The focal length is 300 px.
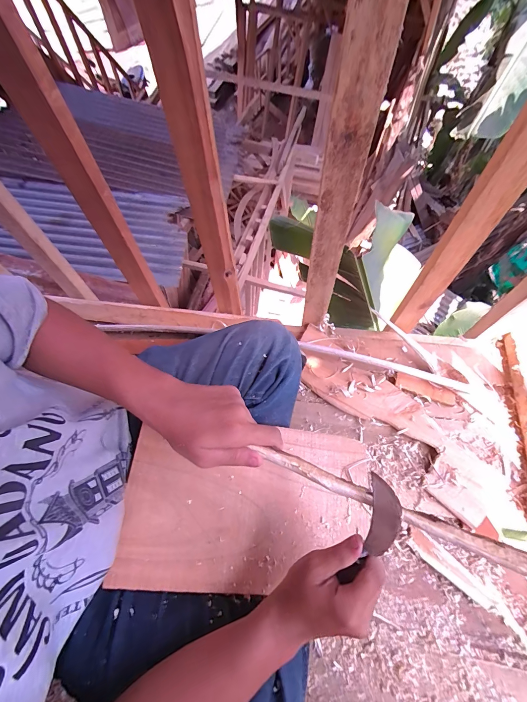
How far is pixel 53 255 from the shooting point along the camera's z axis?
2.203ft

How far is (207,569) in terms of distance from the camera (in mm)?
362

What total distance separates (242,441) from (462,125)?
2864 mm

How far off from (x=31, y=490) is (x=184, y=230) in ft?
7.07

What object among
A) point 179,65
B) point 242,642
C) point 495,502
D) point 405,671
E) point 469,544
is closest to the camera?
point 469,544

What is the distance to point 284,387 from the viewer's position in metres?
0.46

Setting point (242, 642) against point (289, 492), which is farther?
point (289, 492)

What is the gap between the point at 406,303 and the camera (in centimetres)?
60.4

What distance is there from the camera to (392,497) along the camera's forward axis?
0.24 m

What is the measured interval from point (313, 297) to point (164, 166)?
2.48 meters

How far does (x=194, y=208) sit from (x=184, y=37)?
0.682 feet

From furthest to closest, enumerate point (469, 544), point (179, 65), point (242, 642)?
point (179, 65)
point (242, 642)
point (469, 544)

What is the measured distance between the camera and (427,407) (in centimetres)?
62.0

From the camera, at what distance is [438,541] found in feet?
1.68

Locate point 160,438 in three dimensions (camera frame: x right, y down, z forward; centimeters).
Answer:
(-13.9, 11.7, 39.9)

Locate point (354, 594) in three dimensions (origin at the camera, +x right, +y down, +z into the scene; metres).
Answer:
(0.080, 0.216, 0.263)

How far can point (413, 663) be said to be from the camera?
446 millimetres

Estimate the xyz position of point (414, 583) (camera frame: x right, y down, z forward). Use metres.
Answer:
(0.250, 0.386, 0.493)

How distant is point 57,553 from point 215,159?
18.94 inches

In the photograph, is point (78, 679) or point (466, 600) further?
point (466, 600)

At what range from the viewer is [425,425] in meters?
0.58

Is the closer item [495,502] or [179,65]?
[179,65]

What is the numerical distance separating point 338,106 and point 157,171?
2.59 meters
